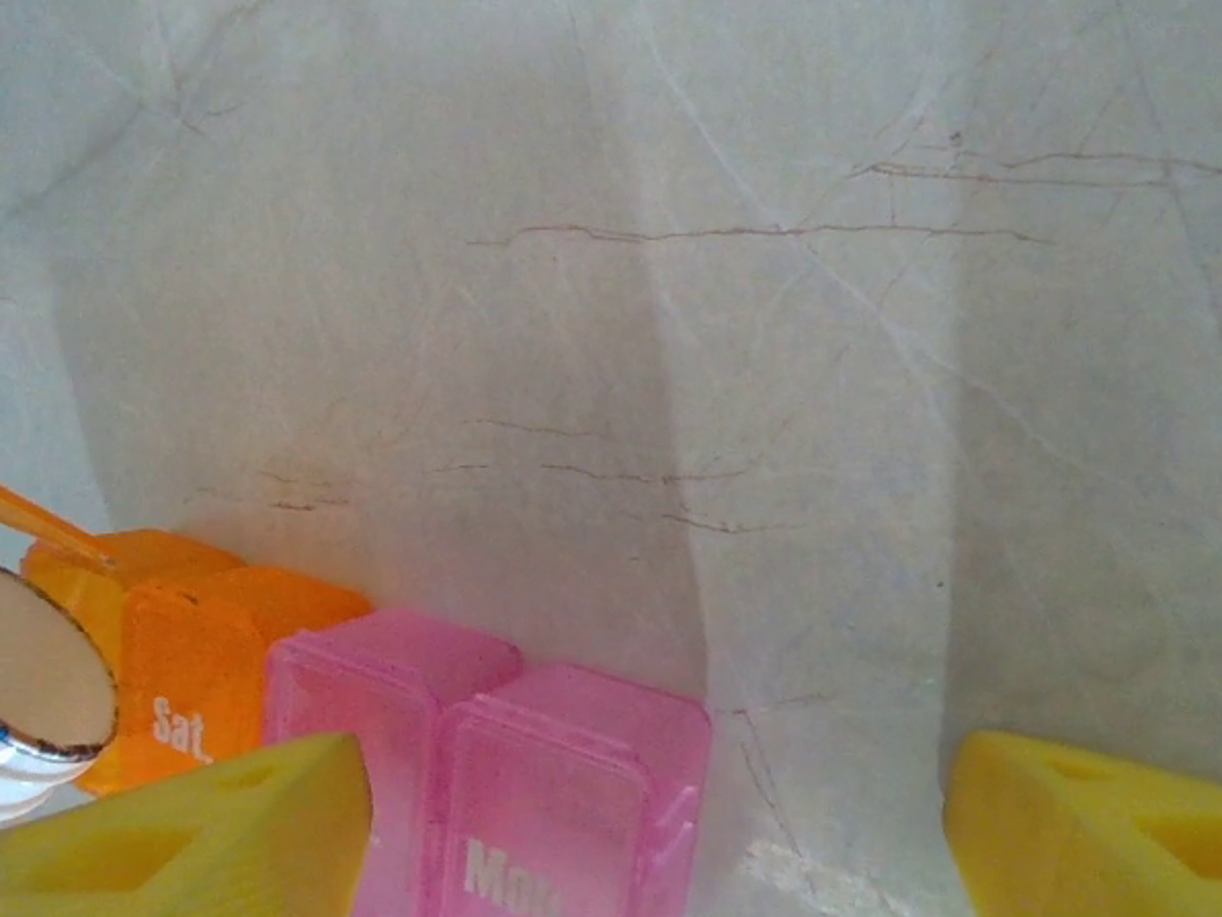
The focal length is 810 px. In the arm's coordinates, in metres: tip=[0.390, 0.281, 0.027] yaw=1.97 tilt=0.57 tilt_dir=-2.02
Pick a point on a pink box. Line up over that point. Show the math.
Pink box: pixel (380, 678)
Going straight down, the gripper lands at: (659, 774)
Gap right in the image: about -0.033 m
Gap up in the image: about 0.010 m
Image right, in the arm's axes = (cos(yaw), sin(yaw)) = (cos(1.97), sin(1.97)) = (-0.389, 0.921)
Image up, in the arm's axes = (-sin(yaw), cos(yaw)) = (-0.921, -0.389)
Move = gap right * image right + gap up * image up = -0.033 * (-0.389, 0.921) + 0.010 * (-0.921, -0.389) = (0.004, -0.034) m
Goal = tip + move = (0.390, 0.281) + (0.004, -0.034) = (0.394, 0.247) m
Distance to move = sqrt(0.004^2 + (-0.034)^2) = 0.034 m
Lined up before the move (within 0.02 m)? 0.034 >= 0.02, so no
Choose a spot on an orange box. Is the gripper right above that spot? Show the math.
Orange box: pixel (197, 632)
Going straight down, the gripper lands at: (659, 774)
Gap right in the image: about -0.065 m
Gap up in the image: about 0.012 m
Image right, in the arm's axes = (cos(yaw), sin(yaw)) = (cos(1.97), sin(1.97)) = (-0.389, 0.921)
Image up, in the arm's axes = (-sin(yaw), cos(yaw)) = (-0.921, -0.389)
Move = gap right * image right + gap up * image up = -0.065 * (-0.389, 0.921) + 0.012 * (-0.921, -0.389) = (0.014, -0.065) m
Goal = tip + move = (0.390, 0.281) + (0.014, -0.065) = (0.404, 0.216) m
Distance to move = sqrt(0.014^2 + (-0.065)^2) = 0.066 m
Lined up (within 0.02 m)? 0.066 >= 0.02, so no
